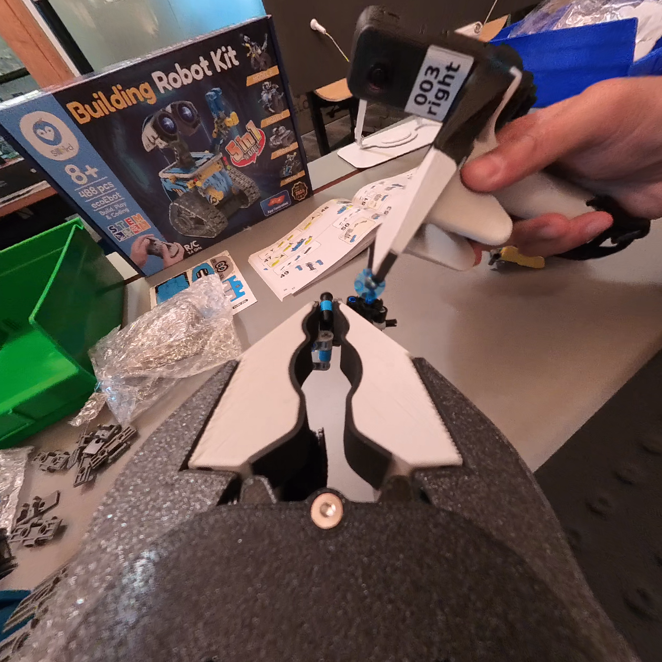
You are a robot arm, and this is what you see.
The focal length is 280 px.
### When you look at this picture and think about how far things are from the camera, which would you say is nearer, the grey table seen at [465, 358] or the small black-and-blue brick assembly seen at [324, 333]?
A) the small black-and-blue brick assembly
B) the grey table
A) the small black-and-blue brick assembly

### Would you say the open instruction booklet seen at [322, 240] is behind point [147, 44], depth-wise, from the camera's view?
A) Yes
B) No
B) No

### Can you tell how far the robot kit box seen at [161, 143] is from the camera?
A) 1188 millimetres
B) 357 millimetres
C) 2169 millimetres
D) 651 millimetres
B) 357 millimetres

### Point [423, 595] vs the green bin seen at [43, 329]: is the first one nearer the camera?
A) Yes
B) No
A) Yes

